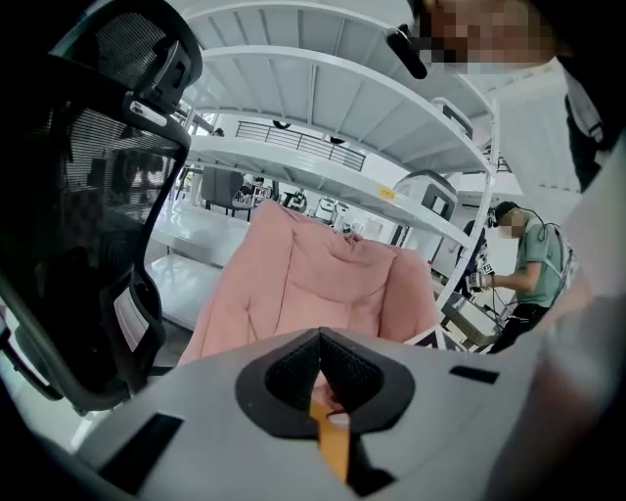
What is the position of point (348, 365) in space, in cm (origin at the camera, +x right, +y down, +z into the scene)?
(2.0, 6.7, 7.4)

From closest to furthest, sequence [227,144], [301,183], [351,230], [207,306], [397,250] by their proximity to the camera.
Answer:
[207,306]
[227,144]
[397,250]
[301,183]
[351,230]

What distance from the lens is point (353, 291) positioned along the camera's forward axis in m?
0.46

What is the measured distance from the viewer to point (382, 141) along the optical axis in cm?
74.9

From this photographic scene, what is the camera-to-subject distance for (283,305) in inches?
15.79

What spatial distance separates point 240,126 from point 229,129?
20.13 inches

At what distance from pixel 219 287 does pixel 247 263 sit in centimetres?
7.9

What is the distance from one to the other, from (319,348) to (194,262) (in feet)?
4.61

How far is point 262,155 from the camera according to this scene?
38.7cm

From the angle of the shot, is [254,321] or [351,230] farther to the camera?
[351,230]

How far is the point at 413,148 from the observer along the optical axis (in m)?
0.68

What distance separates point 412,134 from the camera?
0.56 metres

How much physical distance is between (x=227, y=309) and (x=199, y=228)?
56.4 centimetres

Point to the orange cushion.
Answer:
(333,446)

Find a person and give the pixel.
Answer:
(534, 258)

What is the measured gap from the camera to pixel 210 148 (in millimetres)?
360

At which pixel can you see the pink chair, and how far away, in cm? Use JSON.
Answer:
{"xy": [314, 275], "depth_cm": 43.2}

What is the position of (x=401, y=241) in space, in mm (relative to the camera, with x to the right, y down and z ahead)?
(709, -88, 1114)

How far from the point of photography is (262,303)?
1.061 feet

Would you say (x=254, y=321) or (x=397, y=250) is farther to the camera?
(x=397, y=250)
